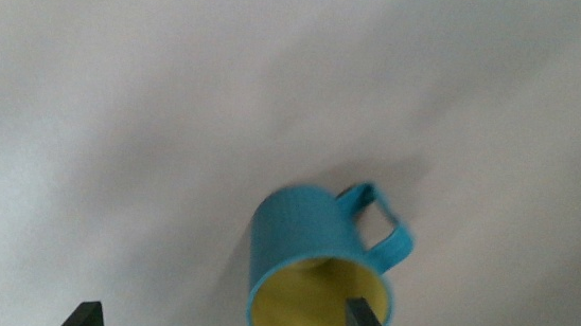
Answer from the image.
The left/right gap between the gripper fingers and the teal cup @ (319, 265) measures six centimetres right.
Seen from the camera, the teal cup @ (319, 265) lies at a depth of thirty-one centimetres.
